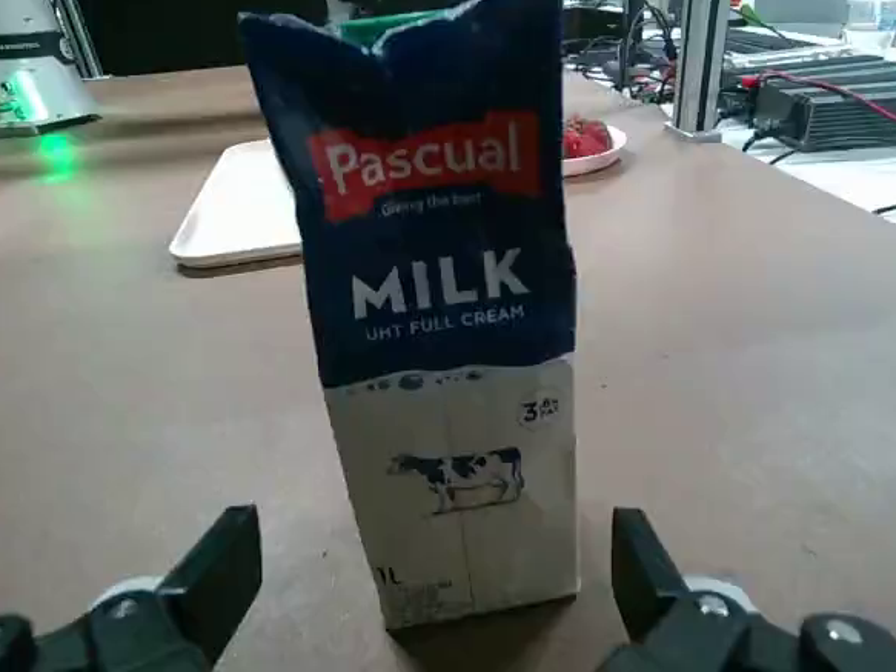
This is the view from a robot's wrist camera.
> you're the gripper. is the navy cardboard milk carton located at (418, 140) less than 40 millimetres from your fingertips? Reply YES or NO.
NO
